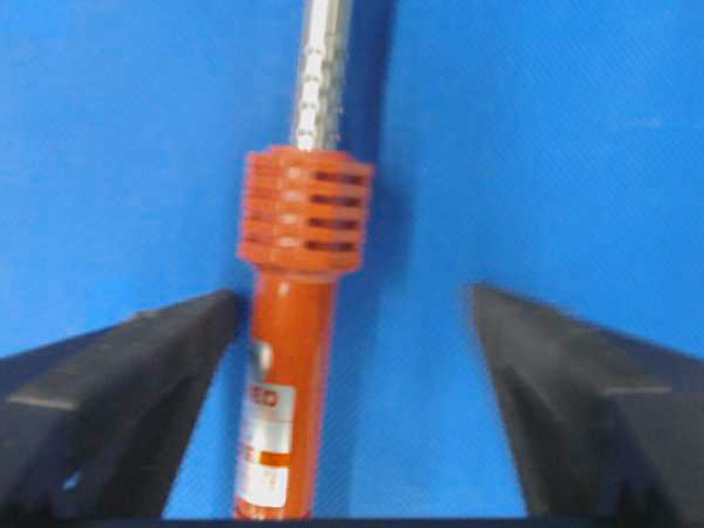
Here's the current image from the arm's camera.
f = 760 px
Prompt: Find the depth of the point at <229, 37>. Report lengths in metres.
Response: 0.155 metres

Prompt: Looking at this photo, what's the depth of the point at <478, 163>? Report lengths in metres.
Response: 0.165 metres

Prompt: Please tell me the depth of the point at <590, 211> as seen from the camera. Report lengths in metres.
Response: 0.166 metres

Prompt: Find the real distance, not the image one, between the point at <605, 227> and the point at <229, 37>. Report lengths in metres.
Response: 0.090 metres

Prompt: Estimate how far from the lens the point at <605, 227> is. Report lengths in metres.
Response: 0.167 metres

